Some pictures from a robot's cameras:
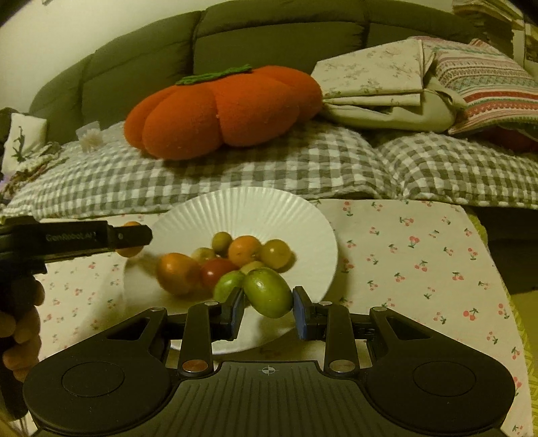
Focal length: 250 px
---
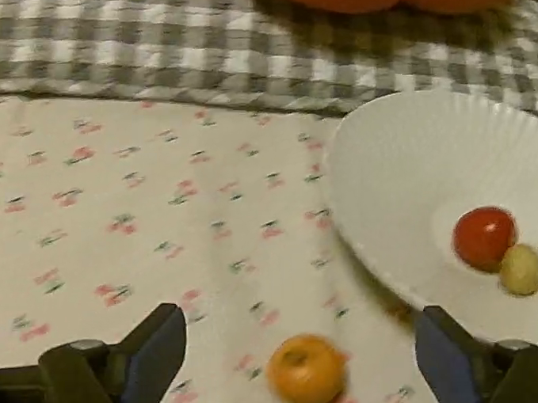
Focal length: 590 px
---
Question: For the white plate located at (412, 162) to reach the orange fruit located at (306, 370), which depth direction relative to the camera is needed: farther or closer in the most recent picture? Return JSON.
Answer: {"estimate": "closer"}

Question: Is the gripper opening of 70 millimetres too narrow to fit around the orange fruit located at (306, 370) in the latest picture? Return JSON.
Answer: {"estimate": false}

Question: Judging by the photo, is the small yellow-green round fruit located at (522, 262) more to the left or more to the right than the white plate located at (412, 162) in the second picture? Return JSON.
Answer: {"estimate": "right"}

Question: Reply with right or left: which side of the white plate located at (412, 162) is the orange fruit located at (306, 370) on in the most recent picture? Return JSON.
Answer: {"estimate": "left"}

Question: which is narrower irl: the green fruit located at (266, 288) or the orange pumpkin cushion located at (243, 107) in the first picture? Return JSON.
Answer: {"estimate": "green fruit"}

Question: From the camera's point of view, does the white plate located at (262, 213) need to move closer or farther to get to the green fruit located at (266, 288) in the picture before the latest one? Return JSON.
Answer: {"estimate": "closer"}

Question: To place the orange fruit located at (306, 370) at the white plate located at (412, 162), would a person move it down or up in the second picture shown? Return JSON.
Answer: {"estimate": "up"}

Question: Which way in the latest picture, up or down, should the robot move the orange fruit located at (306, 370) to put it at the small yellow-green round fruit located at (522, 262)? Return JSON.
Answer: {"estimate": "up"}

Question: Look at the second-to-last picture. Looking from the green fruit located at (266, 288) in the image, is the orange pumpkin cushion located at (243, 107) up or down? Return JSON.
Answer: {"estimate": "up"}

